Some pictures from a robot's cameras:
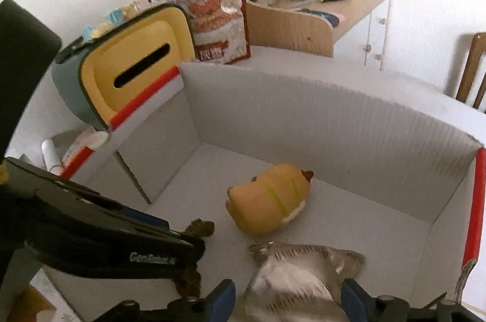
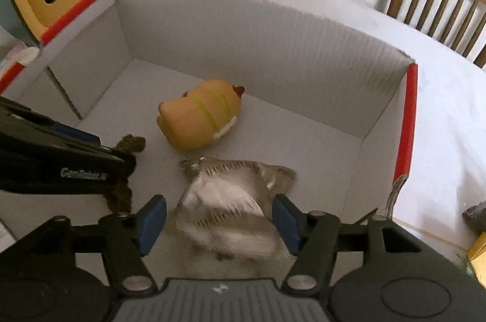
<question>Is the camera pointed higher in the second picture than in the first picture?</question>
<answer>no</answer>
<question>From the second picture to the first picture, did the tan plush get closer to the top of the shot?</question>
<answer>no</answer>
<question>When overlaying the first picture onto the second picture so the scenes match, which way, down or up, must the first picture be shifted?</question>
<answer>up</answer>
